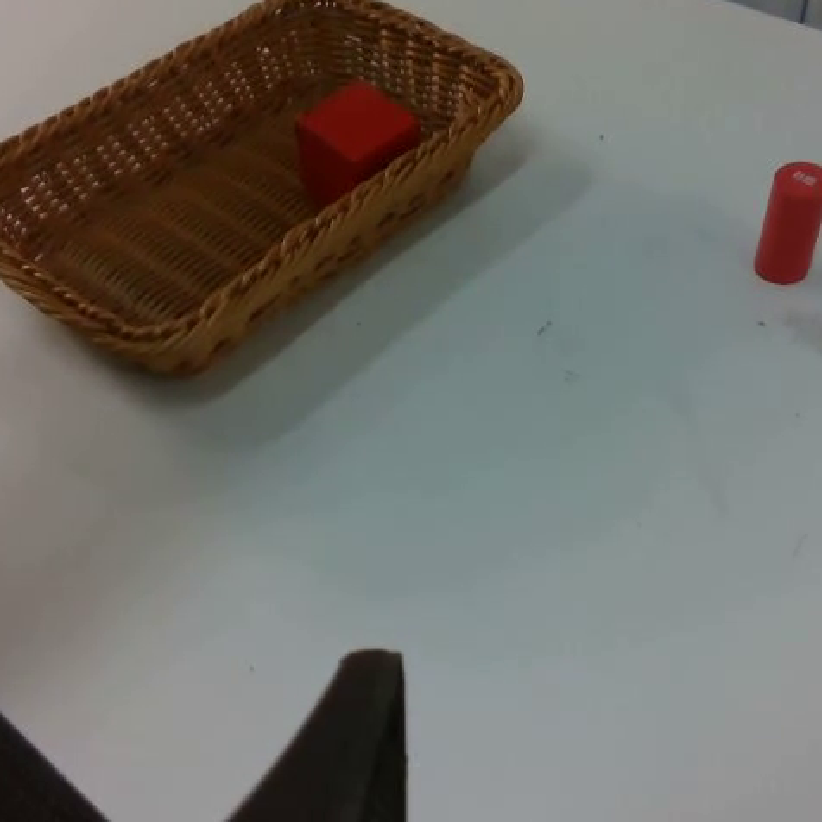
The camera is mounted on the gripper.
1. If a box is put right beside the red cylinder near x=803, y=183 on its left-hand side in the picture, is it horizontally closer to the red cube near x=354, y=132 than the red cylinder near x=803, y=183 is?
Yes
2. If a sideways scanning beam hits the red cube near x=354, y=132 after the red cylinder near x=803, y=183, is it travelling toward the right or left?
Left
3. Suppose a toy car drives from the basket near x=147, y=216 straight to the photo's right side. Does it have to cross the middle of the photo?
Yes
